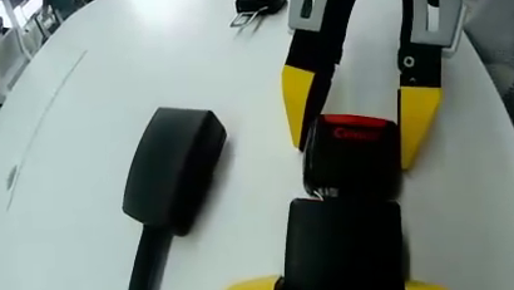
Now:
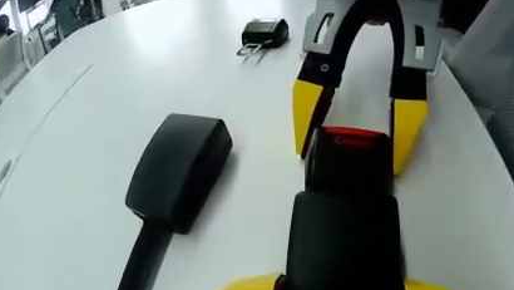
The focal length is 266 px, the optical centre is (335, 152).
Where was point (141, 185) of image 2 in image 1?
[135, 188]
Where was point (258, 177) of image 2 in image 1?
[256, 169]
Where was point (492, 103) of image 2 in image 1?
[511, 81]
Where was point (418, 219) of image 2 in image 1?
[426, 213]
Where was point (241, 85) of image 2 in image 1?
[236, 61]
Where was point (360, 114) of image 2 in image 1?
[367, 93]
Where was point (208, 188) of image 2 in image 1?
[204, 186]
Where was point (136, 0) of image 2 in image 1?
out of view
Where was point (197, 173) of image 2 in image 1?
[190, 174]
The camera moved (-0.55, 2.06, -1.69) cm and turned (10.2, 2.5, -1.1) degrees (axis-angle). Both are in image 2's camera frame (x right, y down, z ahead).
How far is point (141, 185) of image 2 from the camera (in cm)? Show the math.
Same point in image 1: (135, 188)
Lens distortion: too large to triangulate
Estimated depth ≈ 12.6 cm
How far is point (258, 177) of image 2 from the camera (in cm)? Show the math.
Same point in image 1: (256, 169)
Lens distortion: small
With the camera's turn undone = (256, 169) rotated by (-10.2, -2.5, 1.1) degrees = (240, 217)
Disparity in y = 217 − 177 = 40 px
Pixels from centre = 217 − 152 = 65 px
Depth = (focal length × move down − pixels from centre × move ahead) / disparity = (266 × 2.06 − 65 × (-1.69)) / 40 = (547.96 − (-109.85)) / 40 = 657.81 / 40 = 16.4 cm
